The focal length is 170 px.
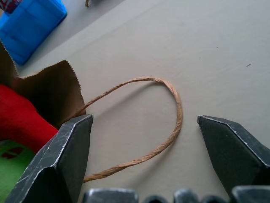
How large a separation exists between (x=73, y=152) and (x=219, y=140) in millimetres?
66

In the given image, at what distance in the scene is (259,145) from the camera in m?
0.063

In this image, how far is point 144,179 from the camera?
0.345 ft

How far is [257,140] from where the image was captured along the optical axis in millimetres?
66

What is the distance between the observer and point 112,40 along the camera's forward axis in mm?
205

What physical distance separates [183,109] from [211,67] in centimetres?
3.7

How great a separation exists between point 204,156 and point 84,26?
273 mm

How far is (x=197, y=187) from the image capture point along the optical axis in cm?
9.0

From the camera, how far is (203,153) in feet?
0.317

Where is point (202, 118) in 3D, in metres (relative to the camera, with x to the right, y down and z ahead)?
(0.042, 0.010, 0.102)

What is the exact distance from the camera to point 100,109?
0.517ft

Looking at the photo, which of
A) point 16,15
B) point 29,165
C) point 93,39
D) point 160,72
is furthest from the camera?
point 16,15

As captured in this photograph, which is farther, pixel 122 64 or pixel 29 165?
pixel 122 64

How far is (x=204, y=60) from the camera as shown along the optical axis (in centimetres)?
12.5

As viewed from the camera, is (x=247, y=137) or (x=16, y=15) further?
(x=16, y=15)

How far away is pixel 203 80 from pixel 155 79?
0.038 metres

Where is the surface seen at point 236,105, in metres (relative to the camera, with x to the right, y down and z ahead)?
(0.062, 0.002, 0.100)
